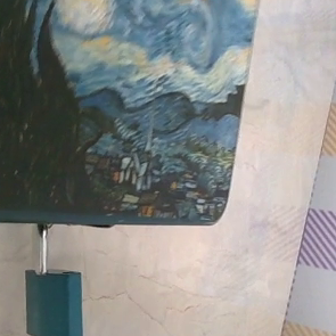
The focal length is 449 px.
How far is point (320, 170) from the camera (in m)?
0.699
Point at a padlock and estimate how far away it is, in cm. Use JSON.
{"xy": [55, 302], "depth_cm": 15.4}
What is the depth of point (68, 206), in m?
0.119
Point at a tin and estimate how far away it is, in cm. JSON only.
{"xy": [21, 70], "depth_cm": 10.0}
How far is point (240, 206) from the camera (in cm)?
41.9
